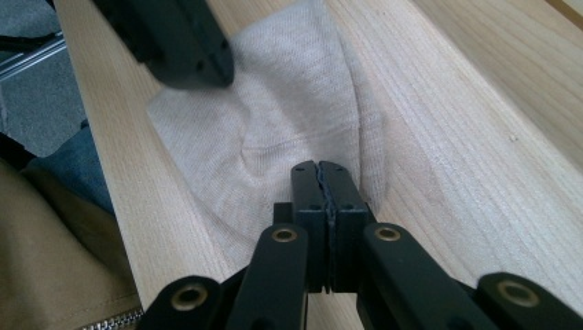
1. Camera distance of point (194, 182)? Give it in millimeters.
130
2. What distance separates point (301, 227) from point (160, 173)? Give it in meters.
0.093
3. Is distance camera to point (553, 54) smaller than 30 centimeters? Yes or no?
yes
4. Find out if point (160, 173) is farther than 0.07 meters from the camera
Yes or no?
yes
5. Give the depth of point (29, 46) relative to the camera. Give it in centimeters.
106.5
